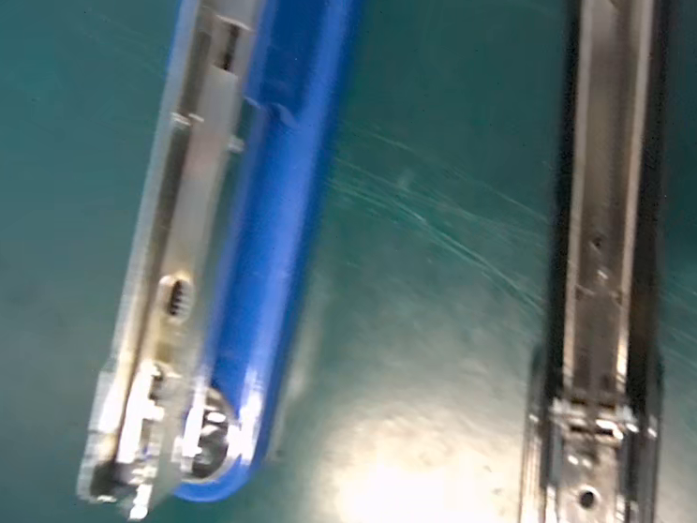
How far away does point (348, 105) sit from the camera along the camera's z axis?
0.164 metres

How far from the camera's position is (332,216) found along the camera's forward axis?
17.2 cm

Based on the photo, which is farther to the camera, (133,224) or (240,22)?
(133,224)

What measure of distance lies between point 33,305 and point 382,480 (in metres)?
0.115

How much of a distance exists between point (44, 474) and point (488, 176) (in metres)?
0.164

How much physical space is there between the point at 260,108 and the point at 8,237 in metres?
0.105

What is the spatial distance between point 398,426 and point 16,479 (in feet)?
0.417

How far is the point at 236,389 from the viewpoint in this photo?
181 mm

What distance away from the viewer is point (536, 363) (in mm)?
155

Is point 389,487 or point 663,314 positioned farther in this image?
point 389,487

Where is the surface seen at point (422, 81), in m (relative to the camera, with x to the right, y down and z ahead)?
(0.019, -0.042, 0.155)

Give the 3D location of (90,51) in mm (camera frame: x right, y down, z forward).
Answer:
(-67, -55, 194)

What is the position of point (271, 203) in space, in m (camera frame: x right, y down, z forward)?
(-0.017, -0.014, 0.167)

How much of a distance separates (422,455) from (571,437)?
5.0 cm

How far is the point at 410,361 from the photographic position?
169 mm

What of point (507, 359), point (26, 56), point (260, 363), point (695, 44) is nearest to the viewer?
point (695, 44)

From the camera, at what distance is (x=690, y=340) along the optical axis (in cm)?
13.7

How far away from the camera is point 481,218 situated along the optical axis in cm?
15.5

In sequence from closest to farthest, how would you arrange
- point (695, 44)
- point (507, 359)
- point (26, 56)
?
point (695, 44), point (507, 359), point (26, 56)

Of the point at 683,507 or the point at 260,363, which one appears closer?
the point at 683,507

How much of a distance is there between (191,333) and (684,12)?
13.3cm

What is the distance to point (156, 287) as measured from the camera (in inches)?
6.36

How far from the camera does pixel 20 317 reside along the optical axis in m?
0.220
